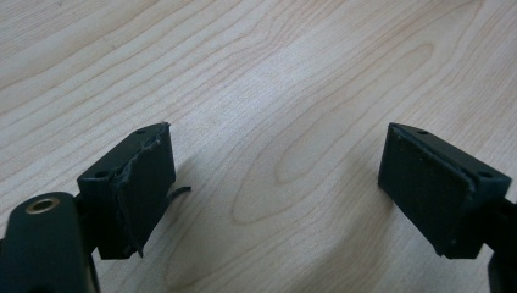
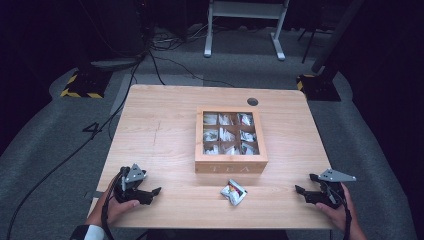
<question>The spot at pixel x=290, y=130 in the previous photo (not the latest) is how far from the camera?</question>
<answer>10.9 cm</answer>
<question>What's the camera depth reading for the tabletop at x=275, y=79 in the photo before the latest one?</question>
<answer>12.0 cm</answer>
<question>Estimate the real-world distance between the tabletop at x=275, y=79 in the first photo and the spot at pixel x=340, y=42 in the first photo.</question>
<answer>4.1 cm</answer>
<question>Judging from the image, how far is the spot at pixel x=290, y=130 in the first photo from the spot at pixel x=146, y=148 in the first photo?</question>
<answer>5.7 cm</answer>
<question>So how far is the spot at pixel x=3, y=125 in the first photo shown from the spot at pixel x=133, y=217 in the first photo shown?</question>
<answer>9.0 cm</answer>
